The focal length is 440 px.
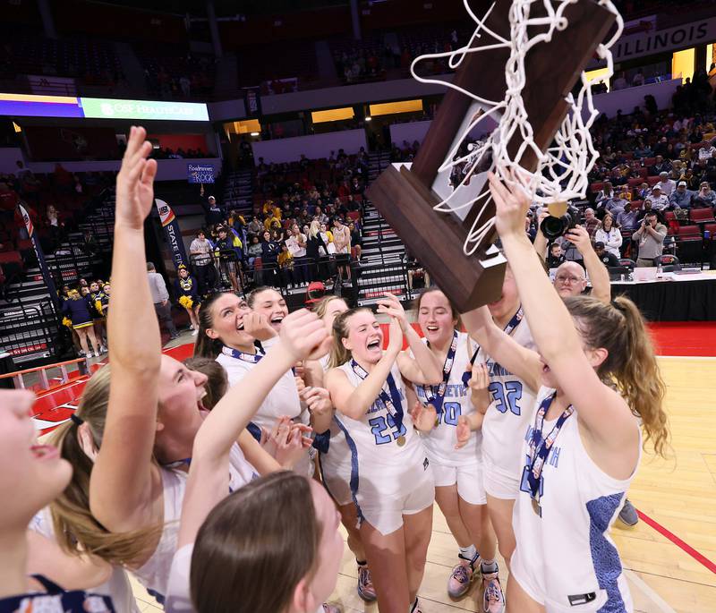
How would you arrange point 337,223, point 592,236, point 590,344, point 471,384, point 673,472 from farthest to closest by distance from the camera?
point 337,223, point 592,236, point 673,472, point 471,384, point 590,344

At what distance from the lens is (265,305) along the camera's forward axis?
2.74 metres

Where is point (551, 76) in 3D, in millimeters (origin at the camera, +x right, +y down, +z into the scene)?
(429, -509, 979)

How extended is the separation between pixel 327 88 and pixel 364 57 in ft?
9.62

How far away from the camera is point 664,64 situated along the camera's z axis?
17.7 m

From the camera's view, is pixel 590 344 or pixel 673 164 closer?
pixel 590 344

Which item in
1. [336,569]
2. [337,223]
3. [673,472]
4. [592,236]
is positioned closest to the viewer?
[336,569]

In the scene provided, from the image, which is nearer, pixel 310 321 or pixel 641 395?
pixel 310 321

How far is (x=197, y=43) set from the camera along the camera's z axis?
21750 millimetres

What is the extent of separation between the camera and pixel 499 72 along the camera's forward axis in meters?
1.09

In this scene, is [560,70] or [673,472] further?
[673,472]

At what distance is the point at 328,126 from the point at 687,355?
20.7 metres

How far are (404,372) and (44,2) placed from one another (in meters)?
22.8

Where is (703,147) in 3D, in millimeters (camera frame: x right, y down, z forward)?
(9140, -4220, 11727)

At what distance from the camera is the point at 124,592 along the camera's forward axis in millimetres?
1158

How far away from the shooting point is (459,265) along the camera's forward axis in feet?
3.98

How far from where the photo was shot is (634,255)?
28.1ft

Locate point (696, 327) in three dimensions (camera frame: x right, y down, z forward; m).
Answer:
(4.84, 0.29, 6.33)

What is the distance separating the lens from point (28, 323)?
9.68m

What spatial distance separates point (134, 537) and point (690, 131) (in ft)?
55.8

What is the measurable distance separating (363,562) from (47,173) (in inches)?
657

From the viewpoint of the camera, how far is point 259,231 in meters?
12.5

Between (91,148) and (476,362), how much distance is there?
789 inches
